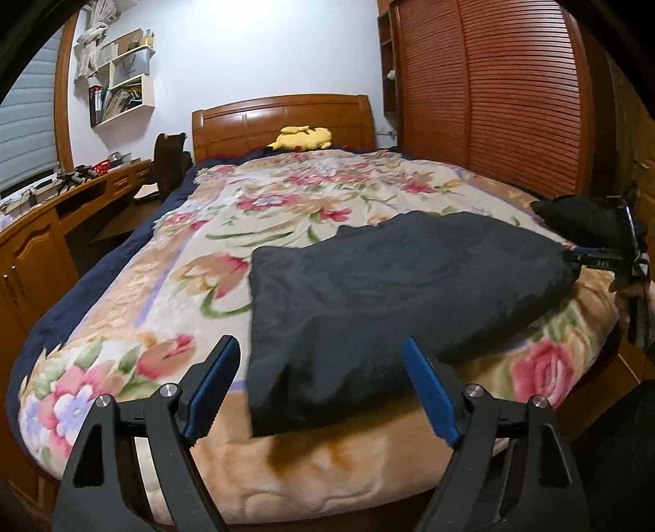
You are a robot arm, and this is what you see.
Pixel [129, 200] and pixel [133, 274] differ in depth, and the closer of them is pixel [133, 274].
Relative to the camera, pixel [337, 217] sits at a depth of 0.62 meters.
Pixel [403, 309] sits 0.21 meters from the camera.
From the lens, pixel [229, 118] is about 1.58 meters away.
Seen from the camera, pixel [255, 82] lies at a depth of 1.51 meters.
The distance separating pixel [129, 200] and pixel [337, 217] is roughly 1.62 meters.
